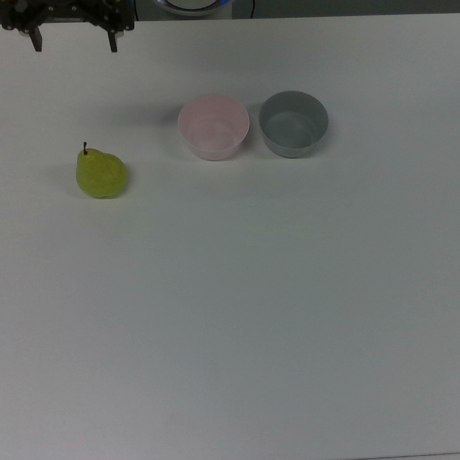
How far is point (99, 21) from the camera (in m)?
0.659
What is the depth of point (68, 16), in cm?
65.8
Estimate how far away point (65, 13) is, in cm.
65.3
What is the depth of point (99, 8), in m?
0.665
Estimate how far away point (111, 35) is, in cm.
69.3
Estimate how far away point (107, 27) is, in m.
0.677
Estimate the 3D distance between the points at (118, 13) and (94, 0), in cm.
3.0
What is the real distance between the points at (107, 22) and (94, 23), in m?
0.016
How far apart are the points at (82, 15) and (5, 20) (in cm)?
9.2
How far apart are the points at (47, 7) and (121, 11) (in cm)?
8.0
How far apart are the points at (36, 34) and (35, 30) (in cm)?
0.5
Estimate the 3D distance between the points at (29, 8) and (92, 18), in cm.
7.7
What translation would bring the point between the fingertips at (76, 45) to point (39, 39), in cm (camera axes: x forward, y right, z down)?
-1.6, -4.2, -0.2
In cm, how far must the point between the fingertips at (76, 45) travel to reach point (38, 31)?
4.8
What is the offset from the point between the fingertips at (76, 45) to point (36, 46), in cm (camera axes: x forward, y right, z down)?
-1.8, -4.5, 0.8
